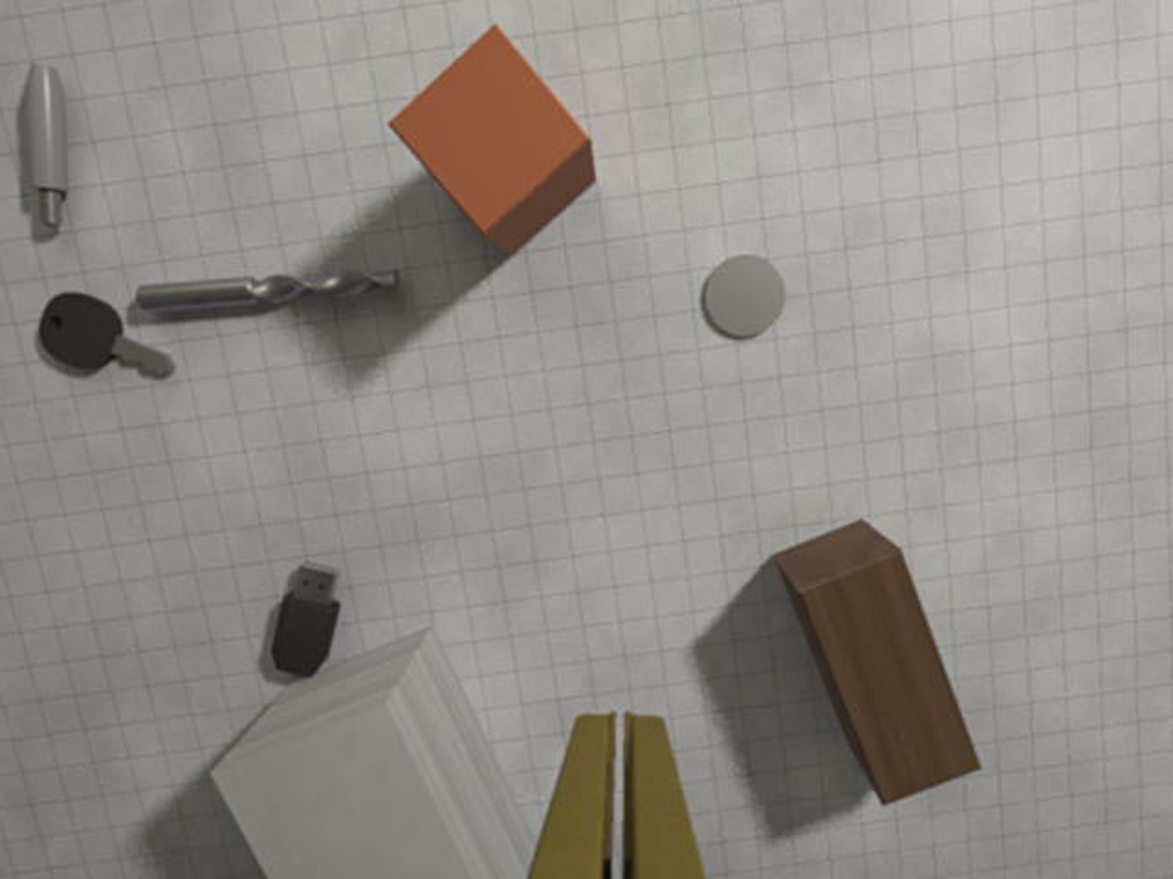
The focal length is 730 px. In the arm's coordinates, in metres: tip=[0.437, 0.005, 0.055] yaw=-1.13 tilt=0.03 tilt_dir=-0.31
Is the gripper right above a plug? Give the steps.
Plug: pixel (306, 621)
Going straight down, the gripper lands at: (616, 493)
Offset right in the image ≈ -0.101 m
Offset up in the image ≈ -0.044 m
Image right, in the arm's axes = (cos(yaw), sin(yaw)) = (cos(-1.13), sin(-1.13)) = (0.427, -0.904)
Image up, in the arm's axes = (-sin(yaw), cos(yaw)) = (0.904, 0.427)
Move = offset right * image right + offset up * image up = -0.101 * (0.427, -0.904) + (-0.044) * (0.904, 0.427) = (-0.083, 0.073) m
New position = tip + move = (0.437, 0.005) + (-0.083, 0.073) = (0.354, 0.078) m
Distance to move = sqrt((-0.083)^2 + 0.073^2) = 0.111 m
Lined up (within 0.02 m)? 0.111 >= 0.02, so no
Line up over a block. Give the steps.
Block: pixel (878, 660)
Going straight down, the gripper lands at: (616, 493)
Offset right in the image ≈ 0.079 m
Offset up in the image ≈ -0.042 m
Image right, in the arm's axes = (cos(yaw), sin(yaw)) = (cos(-1.13), sin(-1.13)) = (0.427, -0.904)
Image up, in the arm's axes = (-sin(yaw), cos(yaw)) = (0.904, 0.427)
Move = offset right * image right + offset up * image up = 0.079 * (0.427, -0.904) + (-0.042) * (0.904, 0.427) = (-0.004, -0.089) m
New position = tip + move = (0.437, 0.005) + (-0.004, -0.089) = (0.433, -0.084) m
Distance to move = sqrt((-0.004)^2 + (-0.089)^2) = 0.089 m
Already lined up (within 0.02 m)? 0.089 >= 0.02, so no
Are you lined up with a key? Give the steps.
Key: pixel (92, 336)
Going straight down, the gripper lands at: (616, 493)
Offset right in the image ≈ -0.167 m
Offset up in the image ≈ 0.049 m
Image right, in the arm's axes = (cos(yaw), sin(yaw)) = (cos(-1.13), sin(-1.13)) = (0.427, -0.904)
Image up, in the arm's axes = (-sin(yaw), cos(yaw)) = (0.904, 0.427)
Move = offset right * image right + offset up * image up = -0.167 * (0.427, -0.904) + 0.049 * (0.904, 0.427) = (-0.027, 0.172) m
New position = tip + move = (0.437, 0.005) + (-0.027, 0.172) = (0.410, 0.177) m
Distance to move = sqrt((-0.027)^2 + 0.172^2) = 0.174 m
Lined up (within 0.02 m)? 0.174 >= 0.02, so no
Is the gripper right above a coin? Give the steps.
Coin: pixel (745, 295)
Going straight down, the gripper lands at: (616, 493)
Offset right in the image ≈ 0.040 m
Offset up in the image ≈ 0.065 m
Image right, in the arm's axes = (cos(yaw), sin(yaw)) = (cos(-1.13), sin(-1.13)) = (0.427, -0.904)
Image up, in the arm's axes = (-sin(yaw), cos(yaw)) = (0.904, 0.427)
Move = offset right * image right + offset up * image up = 0.040 * (0.427, -0.904) + 0.065 * (0.904, 0.427) = (0.076, -0.008) m
New position = tip + move = (0.437, 0.005) + (0.076, -0.008) = (0.513, -0.003) m
Distance to move = sqrt(0.076^2 + (-0.008)^2) = 0.076 m
Lined up (within 0.02 m)? 0.076 >= 0.02, so no
